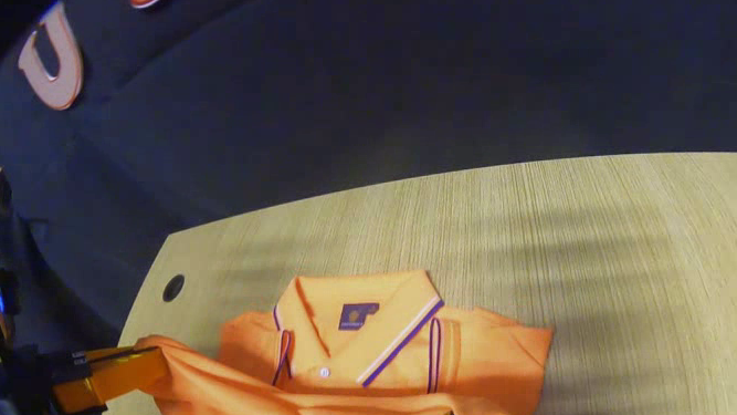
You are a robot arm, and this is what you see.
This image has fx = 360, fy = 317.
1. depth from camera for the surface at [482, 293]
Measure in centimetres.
27
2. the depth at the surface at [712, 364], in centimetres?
14
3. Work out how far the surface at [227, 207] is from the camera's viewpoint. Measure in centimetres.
55
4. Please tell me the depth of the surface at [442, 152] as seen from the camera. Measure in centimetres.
39
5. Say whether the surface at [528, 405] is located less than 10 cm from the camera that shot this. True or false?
False
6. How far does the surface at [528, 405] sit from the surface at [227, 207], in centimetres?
52
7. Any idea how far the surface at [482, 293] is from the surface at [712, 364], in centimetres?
20
